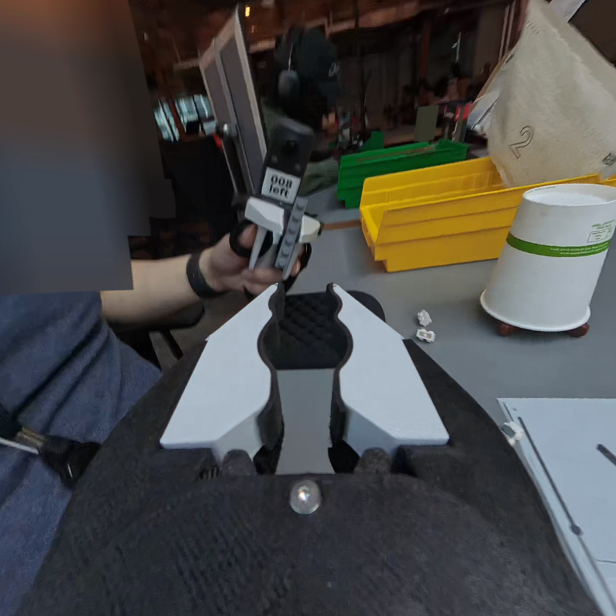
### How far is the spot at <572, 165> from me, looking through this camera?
33.1 cm

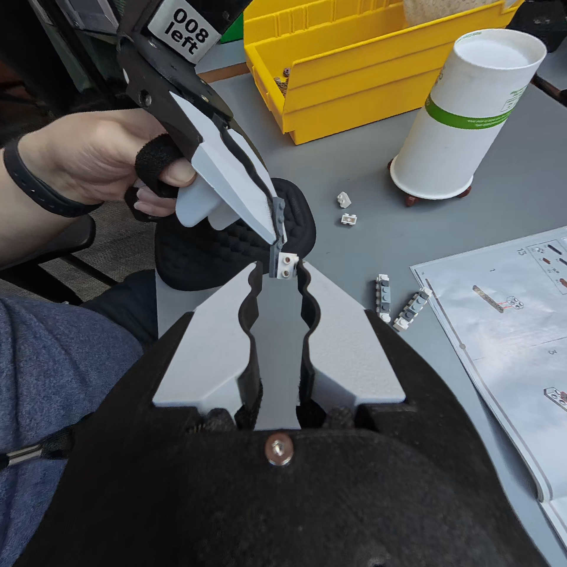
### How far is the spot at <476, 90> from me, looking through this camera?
18.3 cm

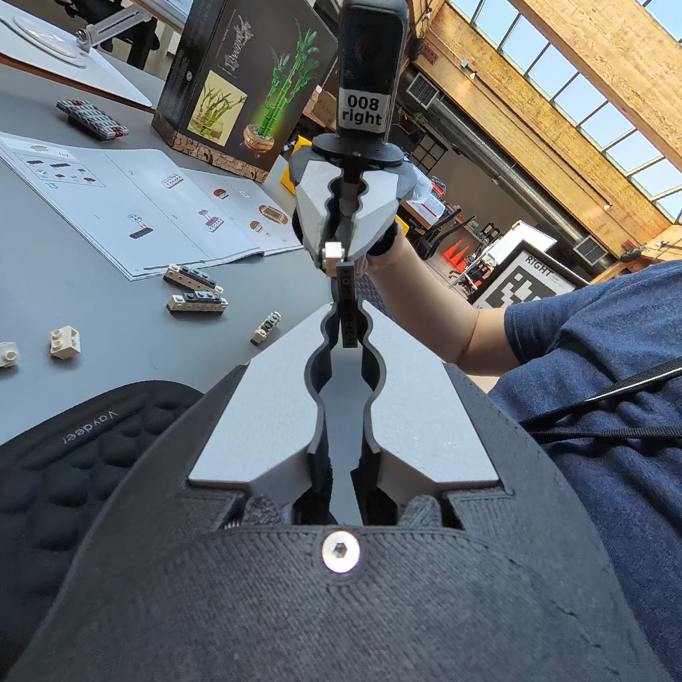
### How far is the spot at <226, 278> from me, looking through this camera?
33.9 cm

